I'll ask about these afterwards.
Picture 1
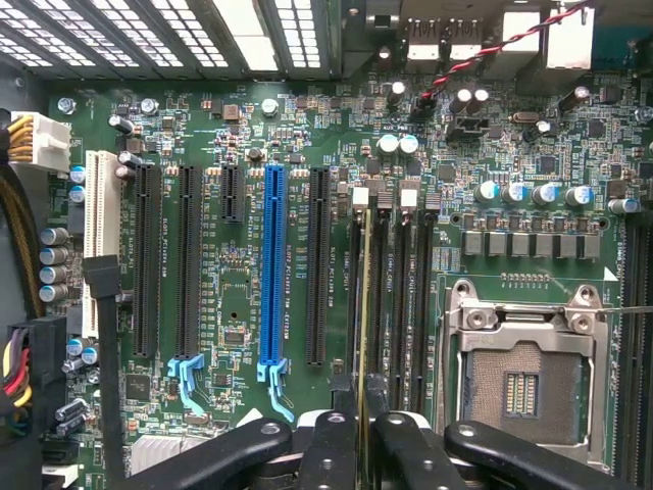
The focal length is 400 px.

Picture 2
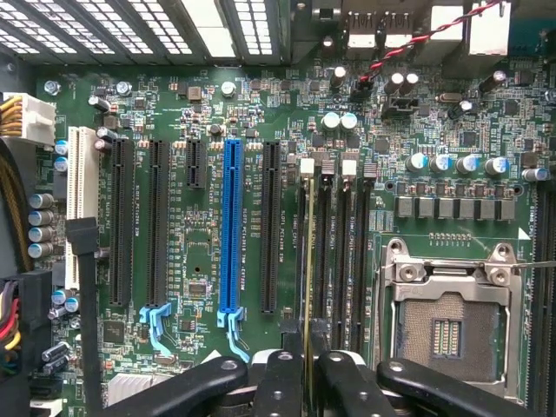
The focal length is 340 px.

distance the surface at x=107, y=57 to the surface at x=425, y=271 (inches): 8.0
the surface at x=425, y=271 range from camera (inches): 7.1
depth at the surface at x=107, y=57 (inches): 7.1
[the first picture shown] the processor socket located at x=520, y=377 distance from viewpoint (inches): 7.2
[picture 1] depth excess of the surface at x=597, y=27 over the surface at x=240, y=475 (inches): 2.9
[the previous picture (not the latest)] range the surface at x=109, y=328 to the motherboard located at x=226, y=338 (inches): 2.0
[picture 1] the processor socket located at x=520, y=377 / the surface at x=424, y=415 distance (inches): 1.9
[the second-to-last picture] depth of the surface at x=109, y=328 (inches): 7.1
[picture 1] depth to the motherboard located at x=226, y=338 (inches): 7.6
